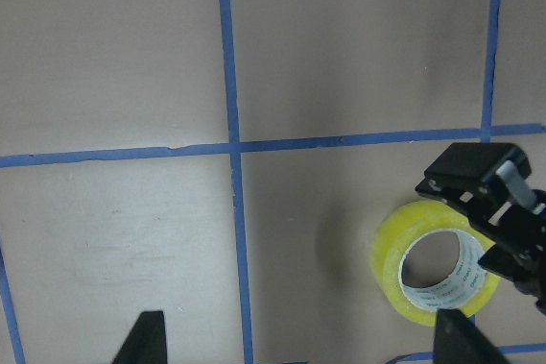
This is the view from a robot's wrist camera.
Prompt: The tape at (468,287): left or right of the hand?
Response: right

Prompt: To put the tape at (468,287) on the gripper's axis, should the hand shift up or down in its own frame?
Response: down

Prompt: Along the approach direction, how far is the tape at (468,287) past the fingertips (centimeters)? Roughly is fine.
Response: 27

